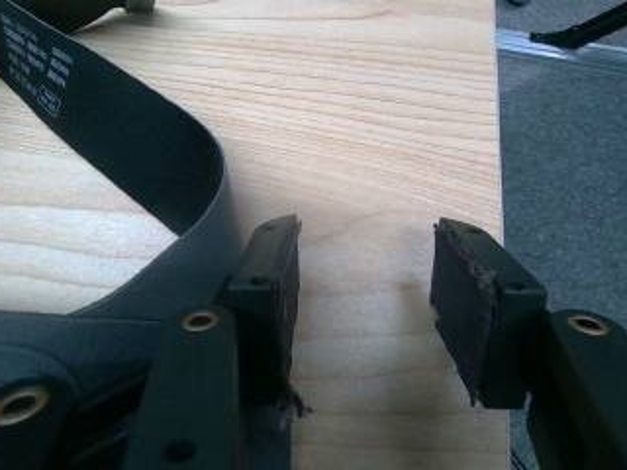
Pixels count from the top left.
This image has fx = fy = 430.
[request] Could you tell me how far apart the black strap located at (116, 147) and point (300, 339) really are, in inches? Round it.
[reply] 3 in
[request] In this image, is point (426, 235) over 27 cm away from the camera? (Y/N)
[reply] N
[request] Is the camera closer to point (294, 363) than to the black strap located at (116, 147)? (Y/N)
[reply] Y
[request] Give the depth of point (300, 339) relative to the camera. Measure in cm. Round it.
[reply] 11 cm
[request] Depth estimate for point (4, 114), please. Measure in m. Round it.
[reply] 0.14 m
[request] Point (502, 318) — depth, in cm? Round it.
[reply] 7 cm
